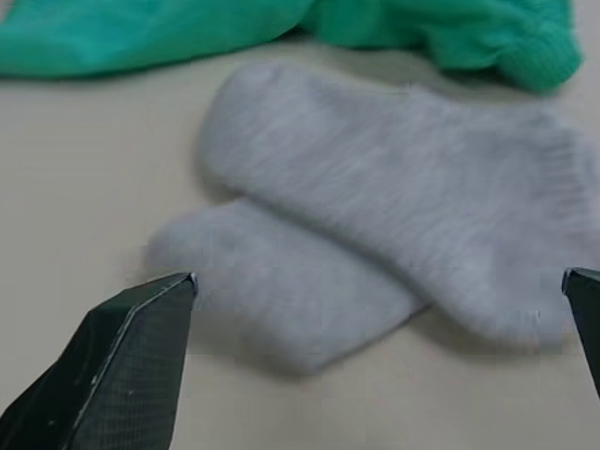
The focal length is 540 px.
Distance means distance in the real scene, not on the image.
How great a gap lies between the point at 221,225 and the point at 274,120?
69 millimetres

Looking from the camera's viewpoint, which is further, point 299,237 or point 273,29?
point 273,29

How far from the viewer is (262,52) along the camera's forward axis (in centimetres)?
30.1

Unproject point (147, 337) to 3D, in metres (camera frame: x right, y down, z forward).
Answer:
(-0.022, 0.016, 0.076)

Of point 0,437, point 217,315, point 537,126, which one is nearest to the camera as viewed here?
point 0,437

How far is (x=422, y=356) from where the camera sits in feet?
0.493

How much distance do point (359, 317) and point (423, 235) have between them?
0.038 meters

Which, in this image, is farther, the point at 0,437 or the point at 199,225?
the point at 199,225

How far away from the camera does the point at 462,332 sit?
0.155 meters

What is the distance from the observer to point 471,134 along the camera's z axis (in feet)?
0.724

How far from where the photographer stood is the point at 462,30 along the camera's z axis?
0.835ft

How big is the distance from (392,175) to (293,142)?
0.045 meters

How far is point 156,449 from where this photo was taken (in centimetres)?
7.7

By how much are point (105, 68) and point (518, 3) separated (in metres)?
0.212

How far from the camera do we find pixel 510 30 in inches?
9.62

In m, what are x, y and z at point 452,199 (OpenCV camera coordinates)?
(0.054, -0.009, 0.188)

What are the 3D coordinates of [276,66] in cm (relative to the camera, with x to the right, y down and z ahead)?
(-1.2, -7.9, 26.8)

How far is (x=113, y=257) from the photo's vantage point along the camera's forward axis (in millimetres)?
185

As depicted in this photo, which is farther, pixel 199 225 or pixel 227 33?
pixel 227 33

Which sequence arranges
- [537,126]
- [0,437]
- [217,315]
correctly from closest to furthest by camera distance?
[0,437]
[217,315]
[537,126]

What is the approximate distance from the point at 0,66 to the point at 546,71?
279 mm

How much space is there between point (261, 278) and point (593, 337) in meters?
0.101

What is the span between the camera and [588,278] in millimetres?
90
